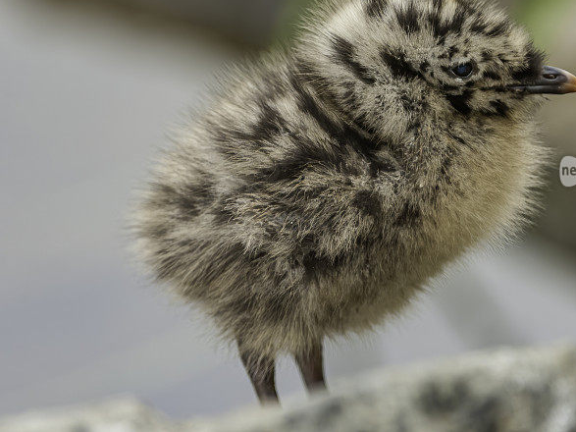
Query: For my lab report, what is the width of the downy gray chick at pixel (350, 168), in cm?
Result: 7.8 cm
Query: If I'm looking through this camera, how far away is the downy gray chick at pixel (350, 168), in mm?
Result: 370 mm
